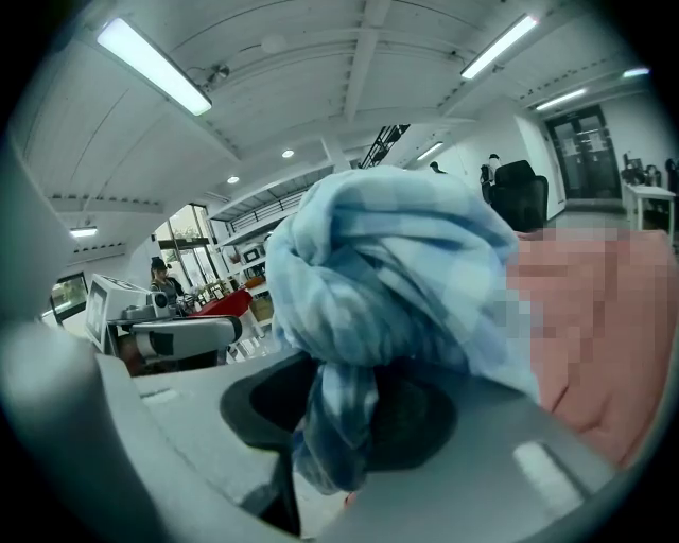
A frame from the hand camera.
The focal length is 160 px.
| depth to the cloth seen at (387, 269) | 0.09 m |
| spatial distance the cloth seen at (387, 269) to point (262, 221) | 2.31 m |
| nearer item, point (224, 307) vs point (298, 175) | point (224, 307) |
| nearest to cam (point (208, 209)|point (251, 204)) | point (251, 204) |
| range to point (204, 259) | 5.16 m |
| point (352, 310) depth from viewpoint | 0.08 m |
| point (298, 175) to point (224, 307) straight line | 1.89 m |
